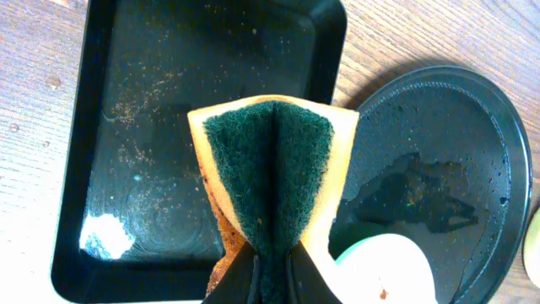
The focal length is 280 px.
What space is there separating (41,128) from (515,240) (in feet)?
1.932

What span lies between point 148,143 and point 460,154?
0.373m

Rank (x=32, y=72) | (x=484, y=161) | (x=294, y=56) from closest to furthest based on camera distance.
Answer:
(x=32, y=72)
(x=294, y=56)
(x=484, y=161)

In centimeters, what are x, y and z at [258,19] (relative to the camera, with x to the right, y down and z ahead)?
(-1.2, -11.9, 24.5)

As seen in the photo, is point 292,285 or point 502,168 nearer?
point 292,285

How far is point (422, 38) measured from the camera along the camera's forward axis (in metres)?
0.313

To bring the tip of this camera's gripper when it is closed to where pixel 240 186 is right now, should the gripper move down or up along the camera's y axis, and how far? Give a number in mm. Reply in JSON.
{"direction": "up", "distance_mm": 24}

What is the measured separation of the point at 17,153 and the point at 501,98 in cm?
50.9

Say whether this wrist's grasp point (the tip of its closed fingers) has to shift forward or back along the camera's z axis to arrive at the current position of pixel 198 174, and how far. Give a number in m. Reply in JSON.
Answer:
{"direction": "forward", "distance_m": 0.149}

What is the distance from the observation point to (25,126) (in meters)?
0.199

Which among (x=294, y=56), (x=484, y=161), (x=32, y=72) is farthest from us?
(x=484, y=161)

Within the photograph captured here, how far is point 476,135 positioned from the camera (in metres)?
0.362

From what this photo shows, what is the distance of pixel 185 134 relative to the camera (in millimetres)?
236

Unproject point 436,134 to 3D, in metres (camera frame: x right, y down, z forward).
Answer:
(0.204, -0.022, 0.338)

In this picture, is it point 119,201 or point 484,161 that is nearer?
point 119,201

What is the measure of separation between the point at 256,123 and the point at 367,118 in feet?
0.785

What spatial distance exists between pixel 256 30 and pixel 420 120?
0.720ft

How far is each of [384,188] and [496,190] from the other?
20.7cm

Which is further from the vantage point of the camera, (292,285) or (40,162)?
(40,162)

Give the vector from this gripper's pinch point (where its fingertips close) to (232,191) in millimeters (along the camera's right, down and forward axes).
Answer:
(-11, -22, -14)

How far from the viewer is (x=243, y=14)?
24.0cm

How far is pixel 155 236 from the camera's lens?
23.8cm

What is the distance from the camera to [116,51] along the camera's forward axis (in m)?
0.210

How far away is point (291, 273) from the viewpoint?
0.069 meters

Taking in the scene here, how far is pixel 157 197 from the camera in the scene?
9.25 inches

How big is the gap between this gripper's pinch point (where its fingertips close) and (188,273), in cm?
18.8

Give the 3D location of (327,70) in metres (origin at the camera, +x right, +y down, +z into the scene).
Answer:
(0.051, -0.075, 0.252)
